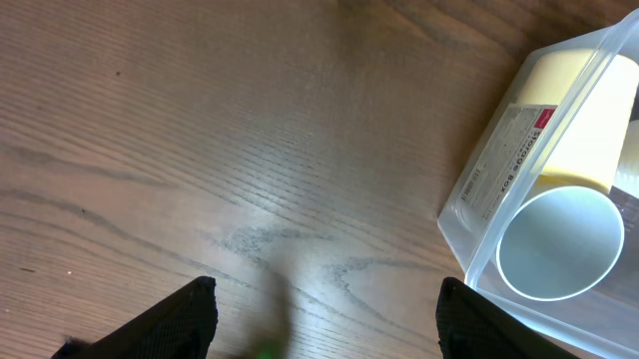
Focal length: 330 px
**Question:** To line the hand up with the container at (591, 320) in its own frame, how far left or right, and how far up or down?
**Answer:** Right 262 mm and down 187 mm.

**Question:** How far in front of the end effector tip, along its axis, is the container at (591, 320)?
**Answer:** 149 mm.

